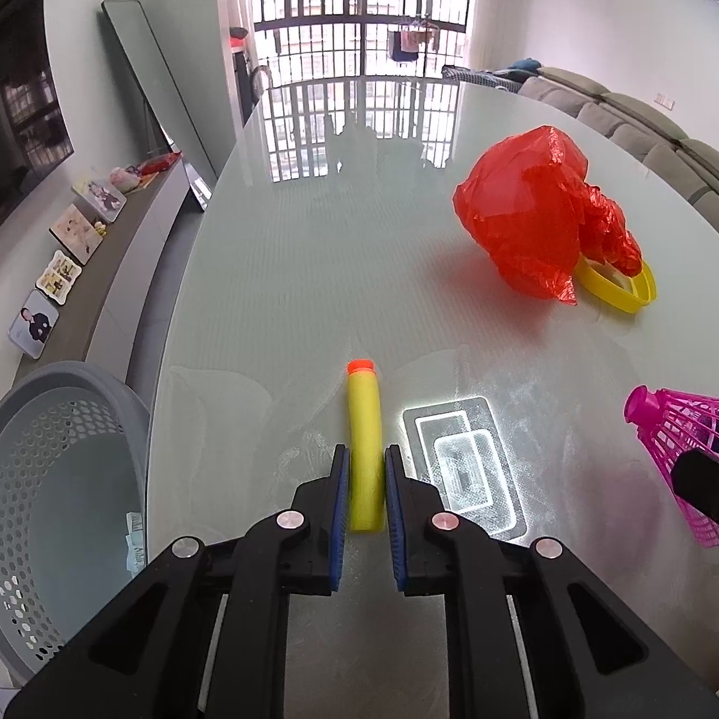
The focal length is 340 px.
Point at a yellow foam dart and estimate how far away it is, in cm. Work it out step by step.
Location: (364, 442)
Edges: (349, 446), (382, 445)
Size in pixels = √((382 − 349)² + (446 − 445)²) = 33 px
Real size ≈ 1.2 cm
Distance = focal length × real size ÷ size in pixels = 340 × 1.2 ÷ 33 = 12.4 cm
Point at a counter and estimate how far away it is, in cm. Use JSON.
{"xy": [310, 276], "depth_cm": 19.0}
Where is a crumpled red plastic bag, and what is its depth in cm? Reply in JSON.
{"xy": [526, 221], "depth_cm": 14.0}
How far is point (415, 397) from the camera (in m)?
0.148
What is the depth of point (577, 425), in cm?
14.0
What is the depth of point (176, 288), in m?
1.226
